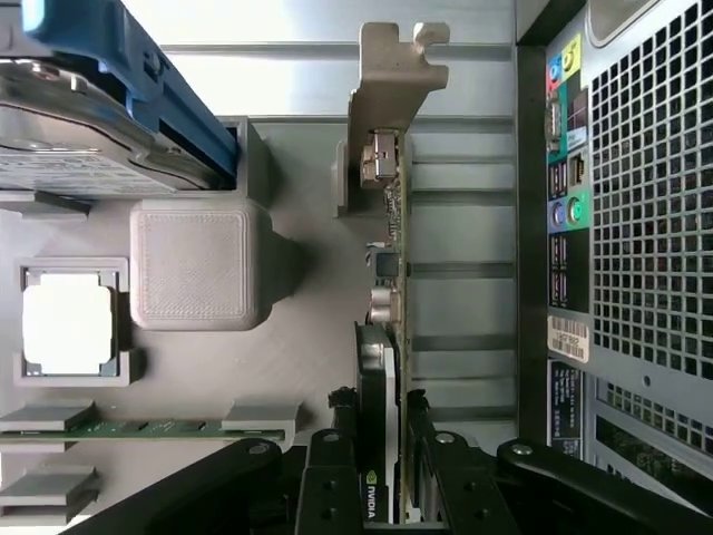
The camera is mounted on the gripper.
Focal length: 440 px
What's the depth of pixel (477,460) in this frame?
9.6 centimetres
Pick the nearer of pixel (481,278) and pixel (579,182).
pixel (579,182)
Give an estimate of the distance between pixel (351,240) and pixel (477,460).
15.3 centimetres
